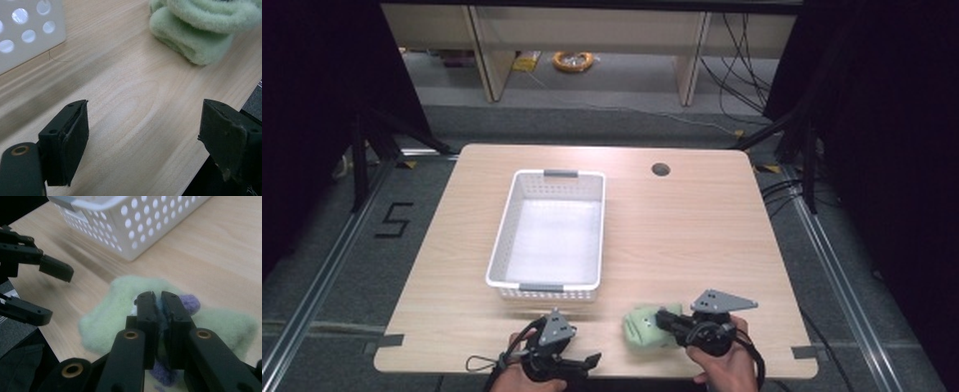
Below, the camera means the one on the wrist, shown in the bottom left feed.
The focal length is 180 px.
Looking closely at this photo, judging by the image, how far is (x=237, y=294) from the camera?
0.17 meters

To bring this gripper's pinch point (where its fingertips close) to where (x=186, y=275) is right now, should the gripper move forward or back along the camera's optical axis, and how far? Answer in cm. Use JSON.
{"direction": "forward", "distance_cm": 8.8}

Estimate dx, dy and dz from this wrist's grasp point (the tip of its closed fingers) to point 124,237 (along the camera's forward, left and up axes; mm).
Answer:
(95, 22, 72)

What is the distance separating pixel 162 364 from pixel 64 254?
269 mm

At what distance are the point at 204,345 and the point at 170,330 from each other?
0.060 ft

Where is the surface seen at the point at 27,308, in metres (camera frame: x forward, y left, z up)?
(0.168, 0.095, -0.013)

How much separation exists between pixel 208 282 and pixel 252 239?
83 millimetres

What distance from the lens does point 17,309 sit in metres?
0.17

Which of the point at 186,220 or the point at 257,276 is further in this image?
the point at 186,220

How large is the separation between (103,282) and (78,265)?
66 millimetres

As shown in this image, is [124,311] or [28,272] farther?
[28,272]

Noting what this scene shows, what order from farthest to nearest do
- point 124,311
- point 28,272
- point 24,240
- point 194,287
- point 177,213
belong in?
point 28,272, point 177,213, point 24,240, point 194,287, point 124,311

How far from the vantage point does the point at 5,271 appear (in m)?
0.22

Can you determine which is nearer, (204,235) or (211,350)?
(211,350)

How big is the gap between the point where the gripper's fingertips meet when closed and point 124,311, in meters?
0.05

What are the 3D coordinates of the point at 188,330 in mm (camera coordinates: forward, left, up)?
(76, -25, -16)

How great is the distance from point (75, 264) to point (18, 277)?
0.336 feet

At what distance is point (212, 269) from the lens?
0.20 m

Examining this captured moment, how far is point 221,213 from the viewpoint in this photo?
0.820 ft

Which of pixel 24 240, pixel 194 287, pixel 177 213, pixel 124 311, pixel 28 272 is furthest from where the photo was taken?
pixel 28 272

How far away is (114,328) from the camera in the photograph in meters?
0.15

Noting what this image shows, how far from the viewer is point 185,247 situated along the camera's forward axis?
22.9cm

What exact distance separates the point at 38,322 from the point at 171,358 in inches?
5.80

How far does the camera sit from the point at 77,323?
8.04 inches

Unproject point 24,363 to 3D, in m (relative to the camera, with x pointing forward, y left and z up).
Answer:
(0.278, 0.162, -0.107)

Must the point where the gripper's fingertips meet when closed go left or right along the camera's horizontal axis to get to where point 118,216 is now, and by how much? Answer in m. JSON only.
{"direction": "left", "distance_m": 0.027}

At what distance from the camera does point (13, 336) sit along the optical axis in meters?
1.14
